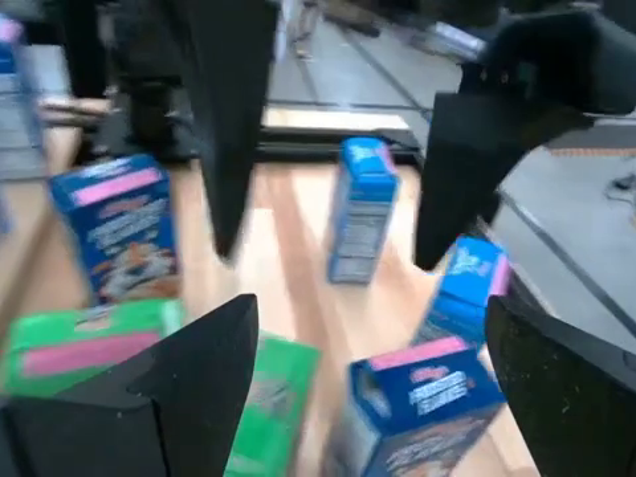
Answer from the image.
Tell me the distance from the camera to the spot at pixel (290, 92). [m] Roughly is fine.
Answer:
about 3.19 metres
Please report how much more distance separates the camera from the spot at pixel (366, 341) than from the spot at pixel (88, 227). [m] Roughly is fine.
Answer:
about 0.08 metres
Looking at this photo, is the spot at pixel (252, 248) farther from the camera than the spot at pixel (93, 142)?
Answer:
no
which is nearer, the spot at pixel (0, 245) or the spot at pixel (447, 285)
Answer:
the spot at pixel (447, 285)
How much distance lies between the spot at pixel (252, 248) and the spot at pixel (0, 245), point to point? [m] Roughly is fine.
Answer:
about 0.21 metres
